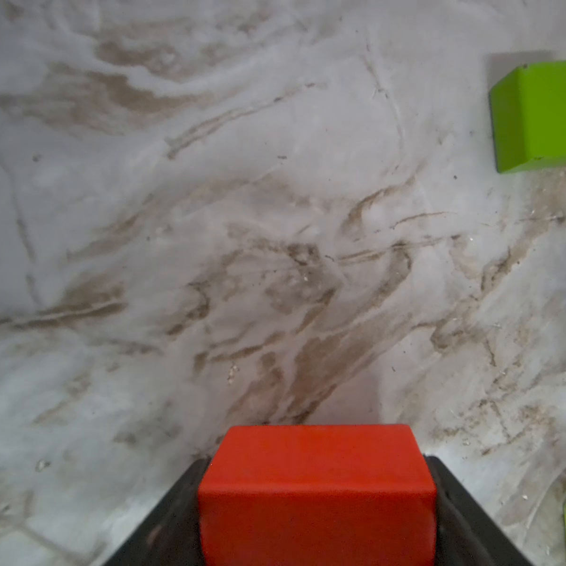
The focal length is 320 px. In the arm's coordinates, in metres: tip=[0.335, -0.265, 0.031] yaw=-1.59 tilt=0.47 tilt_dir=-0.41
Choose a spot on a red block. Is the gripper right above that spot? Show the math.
Red block: pixel (314, 489)
Going straight down, the gripper lands at: (317, 482)
Gap right in the image ≈ -0.004 m
Gap up in the image ≈ 0.008 m (measured in the arm's xy plane; from this camera angle, the point appears below the landing spot)
Image right, in the arm's axes = (cos(yaw), sin(yaw)) = (cos(-1.59), sin(-1.59)) = (-0.019, -1.000)
Image up, in the arm's axes = (-sin(yaw), cos(yaw)) = (1.000, -0.019)
Move = gap right × image right + gap up × image up = -0.004 × (-0.019, -1.000) + 0.008 × (1.000, -0.019) = (0.008, 0.004) m
New position = tip + move = (0.335, -0.265) + (0.008, 0.004) = (0.343, -0.261) m
Length of the move = √(0.008² + 0.004²) = 0.009 m
Lined up (within 0.02 m)? 0.009 < 0.02, so yes
